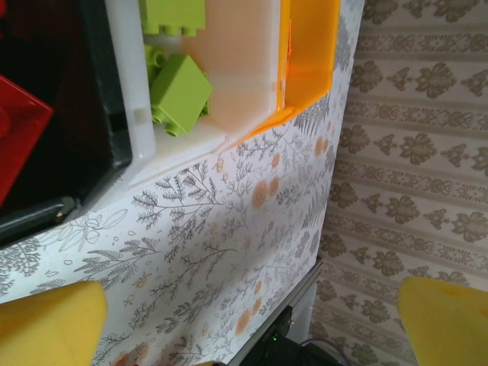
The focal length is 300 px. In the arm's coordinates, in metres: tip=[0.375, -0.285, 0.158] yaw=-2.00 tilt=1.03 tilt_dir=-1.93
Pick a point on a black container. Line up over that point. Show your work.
Black container: at (99, 115)
Going straight down, the gripper lands at: (76, 217)
Error right in the image: about 0.000 m
Error up in the image: about 0.051 m
Image right, in the arm's axes = (cos(yaw), sin(yaw)) = (cos(-2.00), sin(-2.00)) = (-0.416, -0.909)
Image up, in the arm's axes = (-sin(yaw), cos(yaw)) = (0.909, -0.416)
Move = error right * image right + error up * image up = 0.000 * (-0.416, -0.909) + 0.051 * (0.909, -0.416) = (0.046, -0.021) m
Target = tip + move = (0.375, -0.285) + (0.046, -0.021) = (0.421, -0.306) m
Distance to move = sqrt(0.046^2 + (-0.021)^2) = 0.051 m
Lined up already (within 0.02 m)? 0.051 >= 0.02, so no
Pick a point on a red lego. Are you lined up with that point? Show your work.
Red lego: at (19, 129)
Going straight down, the gripper lands at: (76, 217)
Error right in the image: about -0.014 m
Error up in the image: about 0.045 m
Image right, in the arm's axes = (cos(yaw), sin(yaw)) = (cos(-2.00), sin(-2.00)) = (-0.416, -0.909)
Image up, in the arm's axes = (-sin(yaw), cos(yaw)) = (0.909, -0.416)
Move = error right * image right + error up * image up = -0.014 * (-0.416, -0.909) + 0.045 * (0.909, -0.416) = (0.047, -0.006) m
Target = tip + move = (0.375, -0.285) + (0.047, -0.006) = (0.422, -0.291) m
Distance to move = sqrt(0.047^2 + (-0.006)^2) = 0.047 m
Lined up (within 0.02 m)? 0.047 >= 0.02, so no
